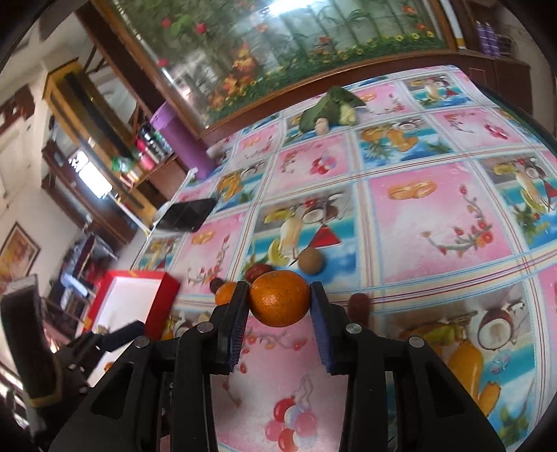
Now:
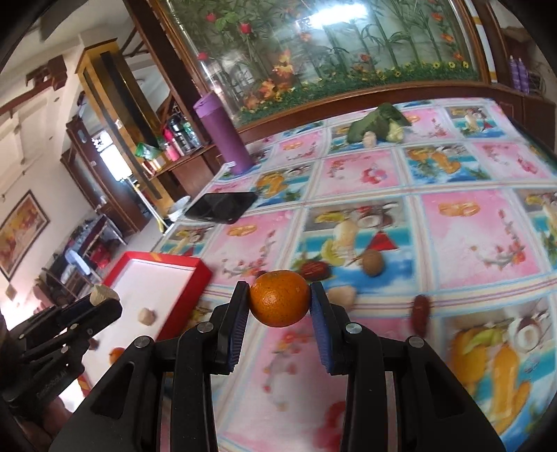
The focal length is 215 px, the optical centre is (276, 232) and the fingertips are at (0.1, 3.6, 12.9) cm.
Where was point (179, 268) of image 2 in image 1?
[152, 281]
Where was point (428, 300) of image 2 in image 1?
[369, 297]
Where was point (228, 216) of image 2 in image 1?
[192, 224]
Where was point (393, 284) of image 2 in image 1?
[334, 282]
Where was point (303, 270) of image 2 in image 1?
[247, 274]
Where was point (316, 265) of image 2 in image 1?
[257, 268]
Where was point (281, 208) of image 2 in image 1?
[235, 211]
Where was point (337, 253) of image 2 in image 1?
[282, 253]
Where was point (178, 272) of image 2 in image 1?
[152, 286]
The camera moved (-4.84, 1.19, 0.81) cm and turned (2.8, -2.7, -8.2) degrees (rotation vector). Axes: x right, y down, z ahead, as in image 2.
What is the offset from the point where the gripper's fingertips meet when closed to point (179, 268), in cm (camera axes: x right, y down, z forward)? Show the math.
Match in image 1: (152, 281)
Lens distortion: too large to triangulate
Depth ≈ 29.0 cm
Right of the camera ≈ -14.3 cm
Down from the camera ≈ 5.3 cm
Offset = (right, down, depth) − fingertips = (-14.3, 5.3, 29.0) − (0.1, 3.6, 12.9) = (-14.4, 1.7, 16.1) cm
Between the fingers? no
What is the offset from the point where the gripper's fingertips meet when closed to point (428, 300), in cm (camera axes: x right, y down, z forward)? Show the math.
Match in image 1: (369, 297)
Lens distortion: too large to triangulate
Depth ≈ 11.9 cm
Right of the camera ≈ 10.8 cm
Down from the camera ≈ 4.9 cm
Offset = (right, down, depth) − fingertips = (10.8, 4.9, 11.9) − (0.1, 3.6, 12.9) = (10.7, 1.3, -1.0) cm
Between the fingers? no
